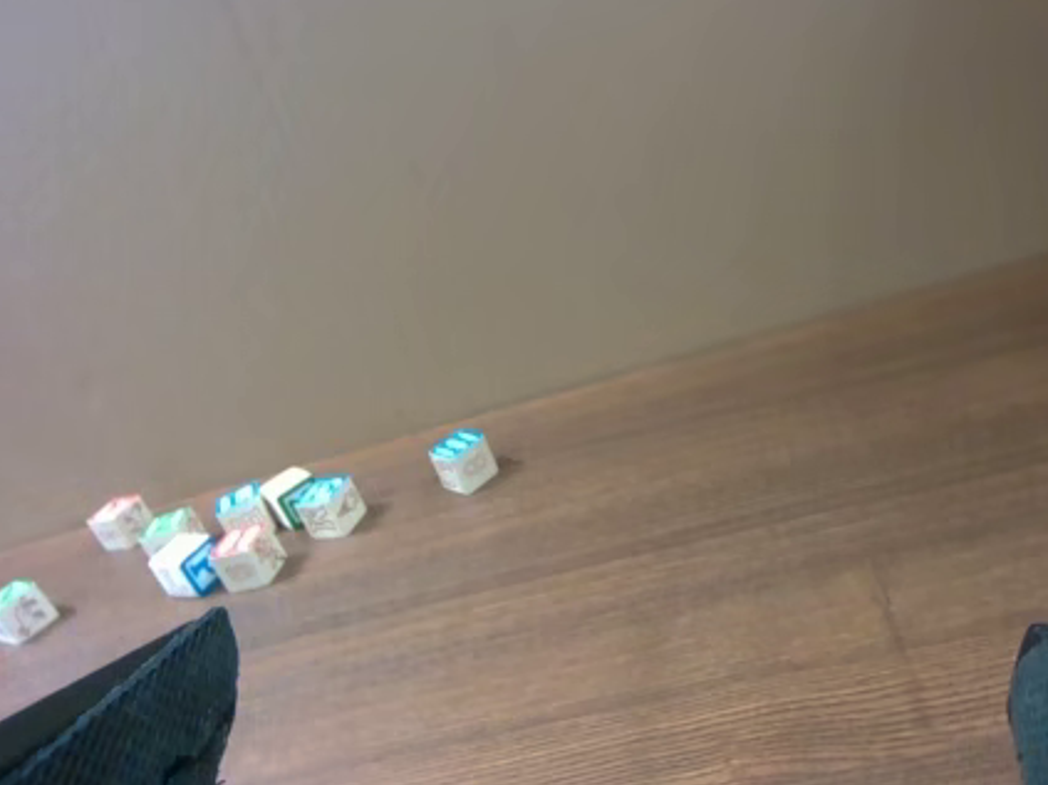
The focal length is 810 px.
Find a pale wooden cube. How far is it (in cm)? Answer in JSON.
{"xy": [248, 553], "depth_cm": 49.9}
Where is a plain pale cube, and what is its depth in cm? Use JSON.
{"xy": [18, 612], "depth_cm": 53.3}
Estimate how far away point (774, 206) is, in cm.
58.2
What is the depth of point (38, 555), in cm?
65.5
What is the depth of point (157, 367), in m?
0.625
